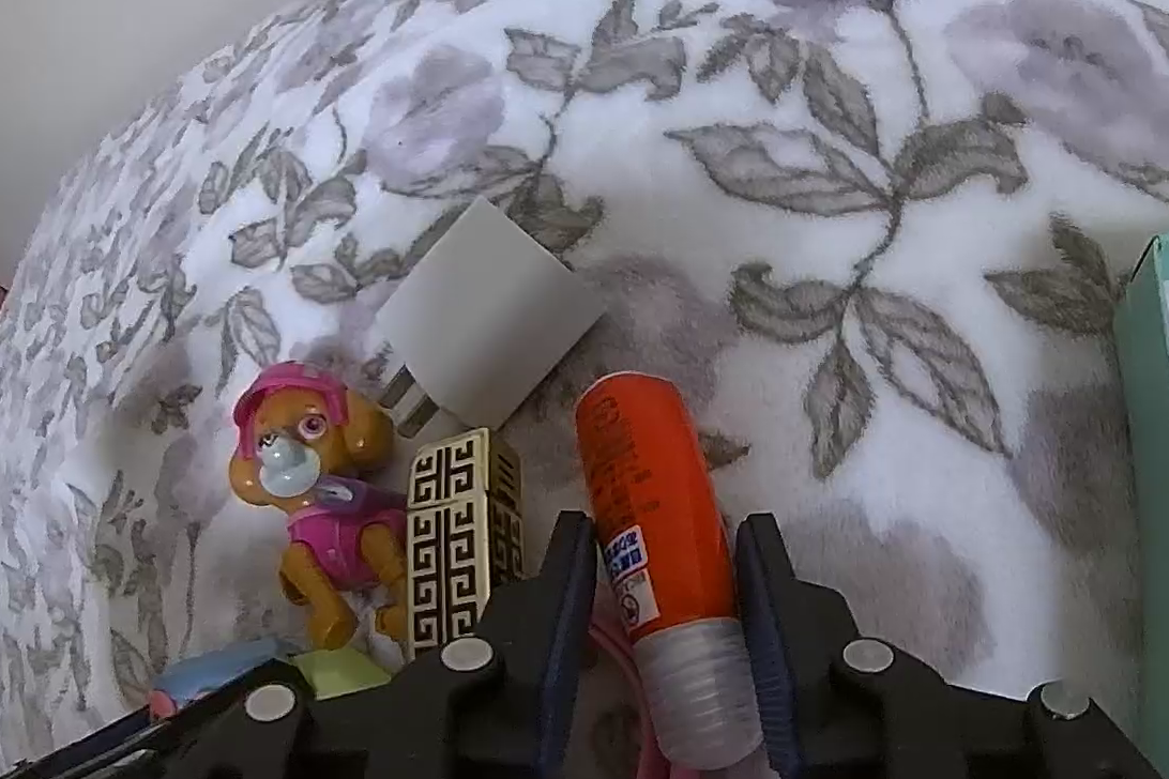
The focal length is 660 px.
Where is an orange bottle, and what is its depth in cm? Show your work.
Location: (649, 485)
Edges: (612, 583), (729, 556)
Span in the image = sqrt((729 - 612)^2 + (583 - 556)^2) = 120 px
True span: about 2.1 cm
Distance = focal length * true span / span in the image = 660 * 2.1 / 120 = 11.6 cm
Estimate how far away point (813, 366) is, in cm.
13.6
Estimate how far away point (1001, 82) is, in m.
0.15
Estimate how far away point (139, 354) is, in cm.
24.7
